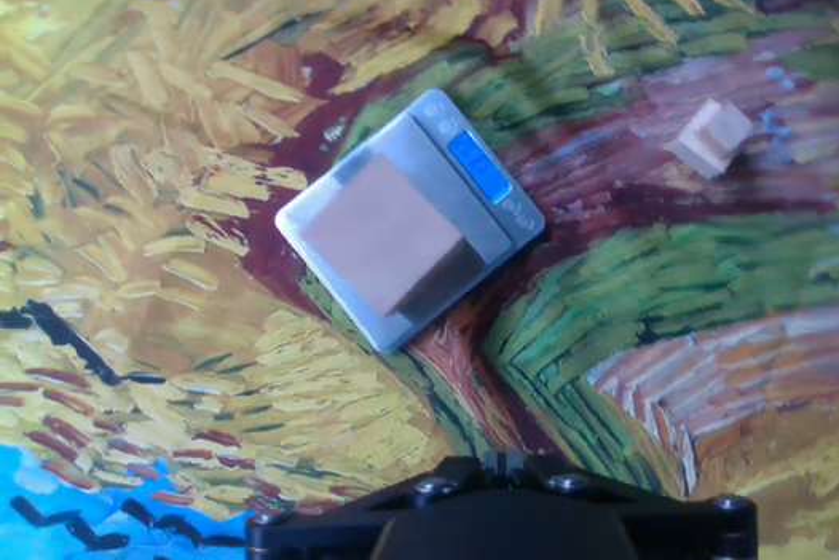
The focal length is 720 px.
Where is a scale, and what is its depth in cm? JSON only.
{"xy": [431, 142], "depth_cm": 42.1}
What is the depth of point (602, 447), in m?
0.429
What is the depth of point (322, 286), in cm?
43.0
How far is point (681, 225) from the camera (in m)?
0.433
